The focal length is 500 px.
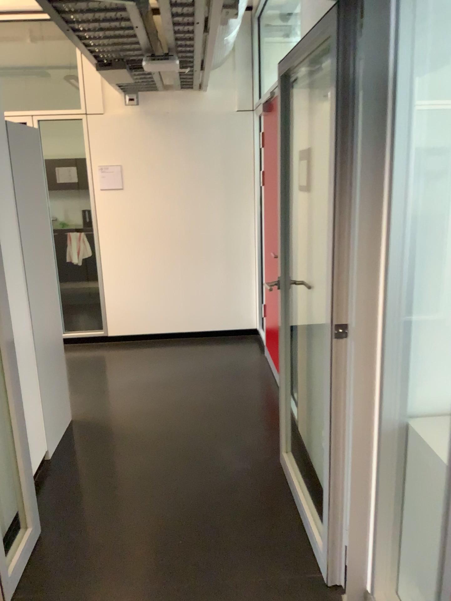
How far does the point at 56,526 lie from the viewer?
2.37 m

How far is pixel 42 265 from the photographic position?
2.85 m

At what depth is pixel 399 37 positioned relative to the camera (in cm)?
142

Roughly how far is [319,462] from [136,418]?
4.66 feet

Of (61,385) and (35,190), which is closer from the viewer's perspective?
(35,190)

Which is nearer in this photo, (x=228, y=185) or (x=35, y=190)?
(x=35, y=190)

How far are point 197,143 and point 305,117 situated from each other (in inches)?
96.0

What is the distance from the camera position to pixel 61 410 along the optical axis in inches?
125

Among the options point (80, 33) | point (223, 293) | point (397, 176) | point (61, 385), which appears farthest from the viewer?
point (223, 293)

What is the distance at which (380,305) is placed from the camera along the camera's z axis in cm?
158

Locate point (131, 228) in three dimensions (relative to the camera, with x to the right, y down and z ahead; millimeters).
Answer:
(-881, -627, 4758)

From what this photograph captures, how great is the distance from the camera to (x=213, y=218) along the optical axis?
4.80 meters

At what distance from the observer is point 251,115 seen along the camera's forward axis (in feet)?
15.2

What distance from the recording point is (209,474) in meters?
2.73

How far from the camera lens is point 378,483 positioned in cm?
175

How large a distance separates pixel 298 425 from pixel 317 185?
4.33ft

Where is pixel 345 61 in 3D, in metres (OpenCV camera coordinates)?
(0.38, -0.73, 1.58)

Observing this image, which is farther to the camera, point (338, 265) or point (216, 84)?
point (216, 84)

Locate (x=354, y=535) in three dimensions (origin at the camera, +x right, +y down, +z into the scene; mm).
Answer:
(470, 871, 1811)

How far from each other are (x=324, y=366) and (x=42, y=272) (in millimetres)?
1655

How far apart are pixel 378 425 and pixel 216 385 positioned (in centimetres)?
232

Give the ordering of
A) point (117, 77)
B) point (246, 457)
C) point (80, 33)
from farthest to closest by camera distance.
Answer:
point (117, 77) > point (246, 457) > point (80, 33)

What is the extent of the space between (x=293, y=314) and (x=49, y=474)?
5.25 feet
